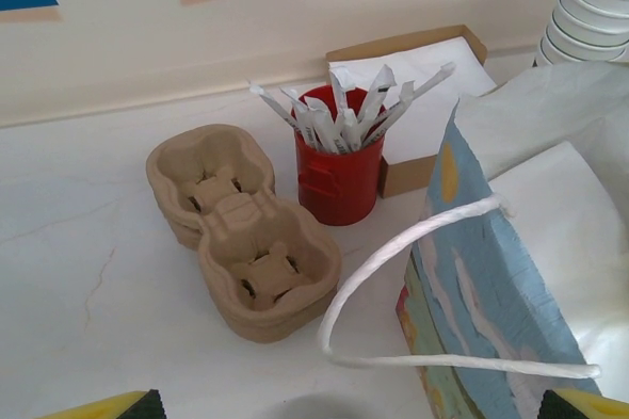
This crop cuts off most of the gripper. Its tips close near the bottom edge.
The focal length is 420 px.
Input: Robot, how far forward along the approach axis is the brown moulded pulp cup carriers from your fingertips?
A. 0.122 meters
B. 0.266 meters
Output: B
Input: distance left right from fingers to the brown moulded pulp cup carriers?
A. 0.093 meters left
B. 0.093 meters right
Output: A
